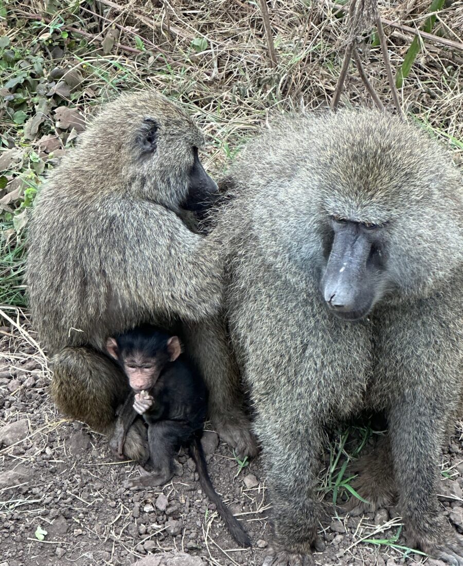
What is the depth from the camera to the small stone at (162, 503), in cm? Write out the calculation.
Opposite edges: (165, 495), (158, 510)
True size parallel to the image plane ≈ 6.6 cm
Size in pixels = √((165 − 158)² + (510 − 495)²) = 17 px
Focal length ≈ 720 px
Depth = focal length × true size / size in pixels = 720 × 6.6 / 17 = 279.5 cm
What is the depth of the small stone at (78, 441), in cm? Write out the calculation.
Opposite edges: (80, 430), (80, 454)
True size parallel to the image plane ≈ 10.4 cm
Size in pixels = 454 − 430 = 24 px
Depth = focal length × true size / size in pixels = 720 × 10.4 / 24 = 312.0 cm
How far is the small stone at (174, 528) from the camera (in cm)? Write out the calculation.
Opposite edges: (164, 527), (182, 527)
True size parallel to the image plane ≈ 7.2 cm
Size in pixels = 182 − 164 = 18 px
Depth = focal length × true size / size in pixels = 720 × 7.2 / 18 = 288.0 cm
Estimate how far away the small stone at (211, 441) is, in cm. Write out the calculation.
Opposite edges: (210, 430), (210, 455)
True size parallel to the image plane ≈ 10.8 cm
Size in pixels = 455 − 430 = 25 px
Depth = focal length × true size / size in pixels = 720 × 10.8 / 25 = 311.0 cm
